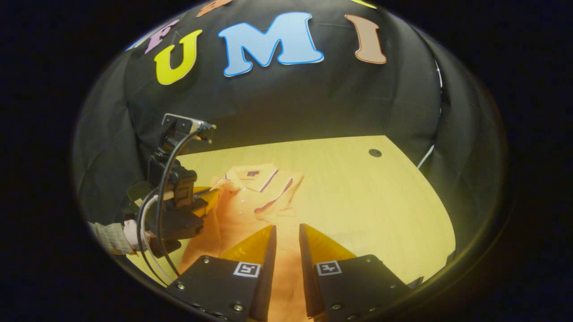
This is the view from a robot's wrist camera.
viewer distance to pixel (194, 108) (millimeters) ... 484
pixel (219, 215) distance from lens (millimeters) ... 345
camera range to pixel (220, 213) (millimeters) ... 350
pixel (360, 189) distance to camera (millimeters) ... 372
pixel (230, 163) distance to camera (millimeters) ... 560
